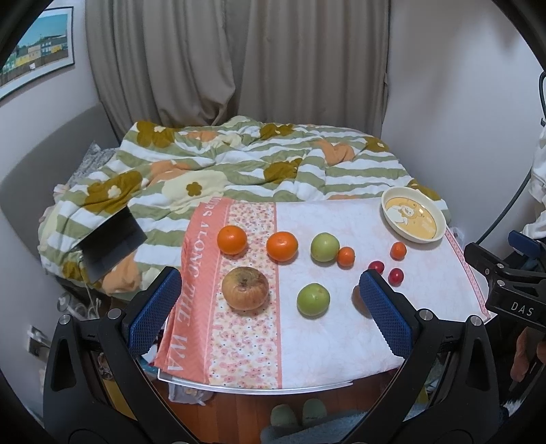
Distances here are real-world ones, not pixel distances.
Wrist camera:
[request] Work out how far point (360, 192) is from point (292, 231). Reply in plain English.
[reply] Point (292, 231) lies at a distance from point (360, 192) of about 0.466 m.
[request] Work out how far point (330, 267) is from point (314, 103). Reply in plain English.
[reply] Point (314, 103) lies at a distance from point (330, 267) of about 1.344 m.
[request] Work out how far point (229, 129) is from point (175, 370). Reply in plain English.
[reply] Point (175, 370) lies at a distance from point (229, 129) of about 1.261 m.
[request] closer to camera: point (360, 192) or point (330, 267)? Reply in plain English.
[reply] Comparing point (360, 192) with point (330, 267), the nearer to the camera is point (330, 267).
[request] Point (292, 231) — depth? Reply in plain English.
[reply] Point (292, 231) has a depth from the camera of 0.443 m.
